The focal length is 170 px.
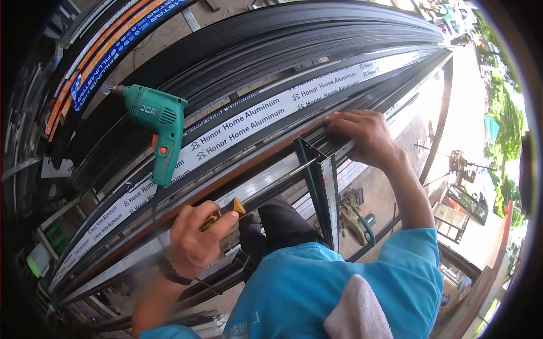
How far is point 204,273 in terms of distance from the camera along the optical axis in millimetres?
555

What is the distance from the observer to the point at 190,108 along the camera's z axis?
0.336m

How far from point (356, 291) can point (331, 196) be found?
0.206m

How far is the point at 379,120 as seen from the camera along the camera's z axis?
223mm

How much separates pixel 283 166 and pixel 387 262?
282 mm

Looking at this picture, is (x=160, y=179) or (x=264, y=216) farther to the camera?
(x=264, y=216)

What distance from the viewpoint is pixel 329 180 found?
11.53 inches

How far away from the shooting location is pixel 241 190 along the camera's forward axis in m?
0.364

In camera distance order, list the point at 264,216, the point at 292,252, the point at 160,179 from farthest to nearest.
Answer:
the point at 264,216 > the point at 292,252 > the point at 160,179

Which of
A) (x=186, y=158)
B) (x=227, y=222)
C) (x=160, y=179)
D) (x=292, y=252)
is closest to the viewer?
(x=227, y=222)

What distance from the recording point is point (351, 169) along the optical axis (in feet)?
4.677

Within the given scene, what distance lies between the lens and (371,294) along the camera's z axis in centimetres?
14.5

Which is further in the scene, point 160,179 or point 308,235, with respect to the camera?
point 308,235

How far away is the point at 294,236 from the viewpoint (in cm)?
58.3

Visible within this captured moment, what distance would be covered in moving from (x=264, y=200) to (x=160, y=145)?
0.253 metres

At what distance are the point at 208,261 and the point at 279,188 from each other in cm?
21.3

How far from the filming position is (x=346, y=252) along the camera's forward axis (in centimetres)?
191.1

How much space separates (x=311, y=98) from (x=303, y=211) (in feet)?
3.595

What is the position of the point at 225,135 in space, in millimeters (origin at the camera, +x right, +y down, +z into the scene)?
(-86, -79, 341)

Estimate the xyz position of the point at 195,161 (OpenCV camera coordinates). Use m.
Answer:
(-0.151, -0.026, 0.340)

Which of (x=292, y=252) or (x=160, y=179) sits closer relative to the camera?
(x=160, y=179)

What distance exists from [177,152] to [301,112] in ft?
0.905

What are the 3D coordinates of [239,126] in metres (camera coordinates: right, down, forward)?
(-0.058, -0.098, 0.342)
